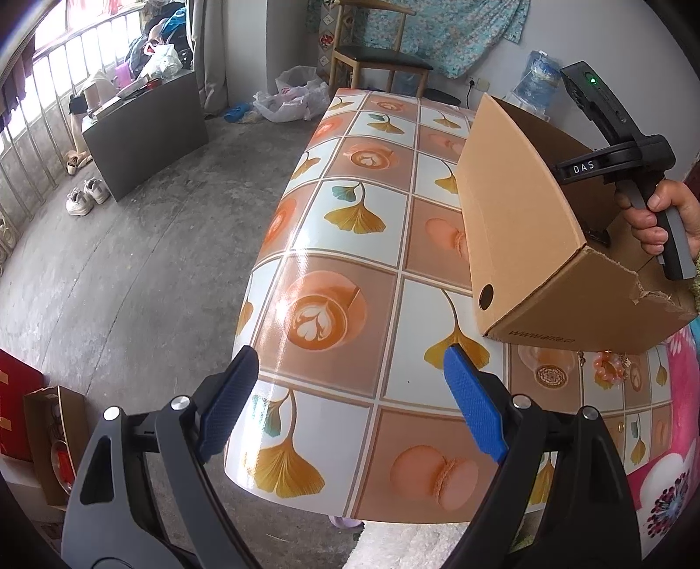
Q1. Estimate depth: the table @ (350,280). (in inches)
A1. Approximately 8 inches.

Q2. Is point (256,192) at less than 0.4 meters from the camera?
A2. No.

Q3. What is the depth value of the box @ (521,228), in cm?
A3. Approximately 14 centimeters.

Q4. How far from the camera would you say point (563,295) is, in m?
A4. Approximately 0.11 meters.

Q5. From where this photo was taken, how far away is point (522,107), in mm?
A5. Approximately 1149 millimeters.

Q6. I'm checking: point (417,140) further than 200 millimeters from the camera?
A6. Yes.

